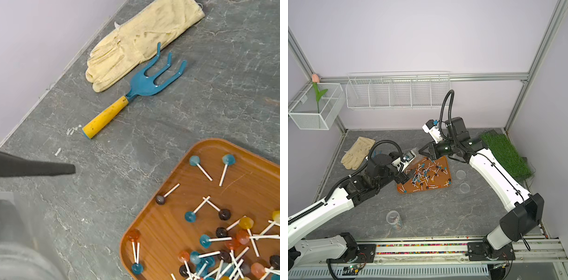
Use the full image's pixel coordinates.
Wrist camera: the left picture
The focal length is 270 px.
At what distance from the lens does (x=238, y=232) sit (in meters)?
0.37

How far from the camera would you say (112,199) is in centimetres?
46.0

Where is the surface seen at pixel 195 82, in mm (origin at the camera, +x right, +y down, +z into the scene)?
(85, -88, 512)

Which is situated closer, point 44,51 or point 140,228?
point 140,228

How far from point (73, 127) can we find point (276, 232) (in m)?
0.38

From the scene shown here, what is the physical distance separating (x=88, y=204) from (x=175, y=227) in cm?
15.4

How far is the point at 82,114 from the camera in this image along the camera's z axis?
578 millimetres

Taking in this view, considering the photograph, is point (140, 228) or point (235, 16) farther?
point (235, 16)

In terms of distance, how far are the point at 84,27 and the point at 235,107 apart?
419 millimetres

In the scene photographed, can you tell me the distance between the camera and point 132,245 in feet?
1.34

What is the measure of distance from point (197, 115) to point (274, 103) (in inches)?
3.93

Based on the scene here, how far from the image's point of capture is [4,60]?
592 millimetres

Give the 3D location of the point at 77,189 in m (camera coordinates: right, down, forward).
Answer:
(-0.117, 0.086, 0.494)

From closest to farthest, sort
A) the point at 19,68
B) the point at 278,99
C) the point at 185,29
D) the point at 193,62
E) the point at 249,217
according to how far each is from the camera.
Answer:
1. the point at 249,217
2. the point at 278,99
3. the point at 193,62
4. the point at 185,29
5. the point at 19,68

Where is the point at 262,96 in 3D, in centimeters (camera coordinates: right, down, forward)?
(16.6, -5.6, 46.0)

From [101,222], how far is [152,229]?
0.09 m

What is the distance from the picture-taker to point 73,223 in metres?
0.46

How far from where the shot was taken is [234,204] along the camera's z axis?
0.40 m

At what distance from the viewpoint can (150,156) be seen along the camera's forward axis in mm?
475

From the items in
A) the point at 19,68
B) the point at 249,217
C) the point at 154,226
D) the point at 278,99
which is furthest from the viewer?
the point at 19,68

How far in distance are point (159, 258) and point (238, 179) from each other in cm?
14.5

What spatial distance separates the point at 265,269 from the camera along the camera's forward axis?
0.34 m

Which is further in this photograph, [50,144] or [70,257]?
[50,144]
